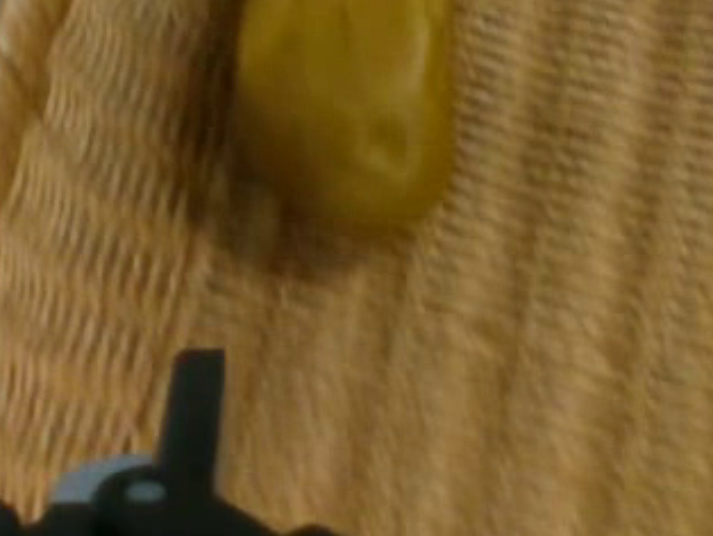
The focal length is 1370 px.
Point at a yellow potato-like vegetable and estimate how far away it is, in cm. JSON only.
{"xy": [348, 55], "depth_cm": 33.3}
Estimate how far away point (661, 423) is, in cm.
34.4
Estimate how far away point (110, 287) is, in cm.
35.7
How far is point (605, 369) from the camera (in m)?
0.35
